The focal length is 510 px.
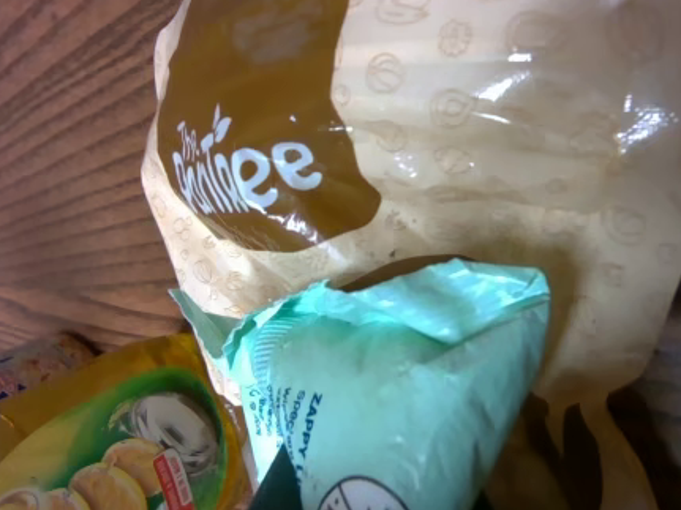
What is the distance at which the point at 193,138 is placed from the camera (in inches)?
4.68

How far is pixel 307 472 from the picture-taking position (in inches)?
2.75

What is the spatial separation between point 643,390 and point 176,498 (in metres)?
0.13

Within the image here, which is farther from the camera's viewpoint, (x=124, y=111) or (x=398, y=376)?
(x=124, y=111)

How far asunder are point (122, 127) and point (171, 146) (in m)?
0.07

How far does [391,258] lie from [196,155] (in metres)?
0.05

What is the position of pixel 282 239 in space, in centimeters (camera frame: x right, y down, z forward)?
(-1.2, -0.3, 11.2)

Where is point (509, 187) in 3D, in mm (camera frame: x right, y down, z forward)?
(30, -12, 89)

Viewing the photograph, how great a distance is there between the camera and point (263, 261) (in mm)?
118

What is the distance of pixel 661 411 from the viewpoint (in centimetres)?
10.4

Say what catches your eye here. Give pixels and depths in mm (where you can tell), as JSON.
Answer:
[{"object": "mint-green bag", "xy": [394, 384], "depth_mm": 73}, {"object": "yellow pack", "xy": [94, 447]}, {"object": "brown-and-cream bag", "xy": [520, 131], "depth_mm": 85}]

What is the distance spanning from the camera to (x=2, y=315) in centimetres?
27.8

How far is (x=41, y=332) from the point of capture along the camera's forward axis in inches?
10.19

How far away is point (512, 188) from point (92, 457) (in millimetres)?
124

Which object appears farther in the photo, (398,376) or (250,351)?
(250,351)

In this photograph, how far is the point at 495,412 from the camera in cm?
7.1

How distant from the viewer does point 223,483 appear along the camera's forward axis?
16.0cm

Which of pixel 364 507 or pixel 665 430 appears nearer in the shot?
pixel 364 507
